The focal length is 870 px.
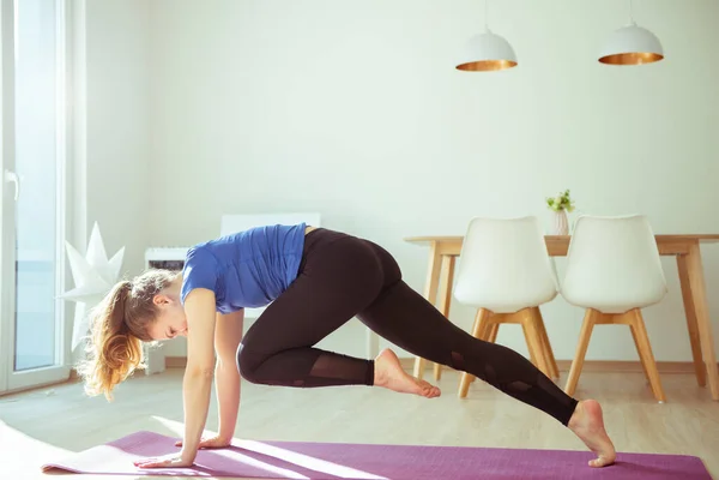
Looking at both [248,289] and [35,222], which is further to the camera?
[35,222]

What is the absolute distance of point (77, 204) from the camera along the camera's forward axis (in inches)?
206

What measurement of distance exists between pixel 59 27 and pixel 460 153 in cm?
259

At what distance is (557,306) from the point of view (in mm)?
5504

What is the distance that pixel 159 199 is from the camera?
605 cm

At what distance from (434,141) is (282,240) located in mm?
3408

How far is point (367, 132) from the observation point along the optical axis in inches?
228

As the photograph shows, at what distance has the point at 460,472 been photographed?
2.53 m

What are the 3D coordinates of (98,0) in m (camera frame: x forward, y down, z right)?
(5.40, -1.48, -1.62)

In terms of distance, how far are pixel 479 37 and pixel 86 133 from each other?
7.90ft

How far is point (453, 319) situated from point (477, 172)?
97 cm

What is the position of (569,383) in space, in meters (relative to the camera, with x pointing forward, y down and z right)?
(4.18, 0.69, 1.01)

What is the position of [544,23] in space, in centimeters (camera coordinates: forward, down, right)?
(559, -139, 119)

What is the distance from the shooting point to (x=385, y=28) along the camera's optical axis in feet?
19.0

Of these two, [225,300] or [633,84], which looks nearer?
[225,300]

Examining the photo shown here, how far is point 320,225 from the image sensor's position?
5582 millimetres

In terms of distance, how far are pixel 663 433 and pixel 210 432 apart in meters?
1.69

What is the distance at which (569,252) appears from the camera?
4.25 m

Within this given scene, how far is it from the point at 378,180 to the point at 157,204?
1563mm

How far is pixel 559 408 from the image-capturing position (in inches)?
94.7
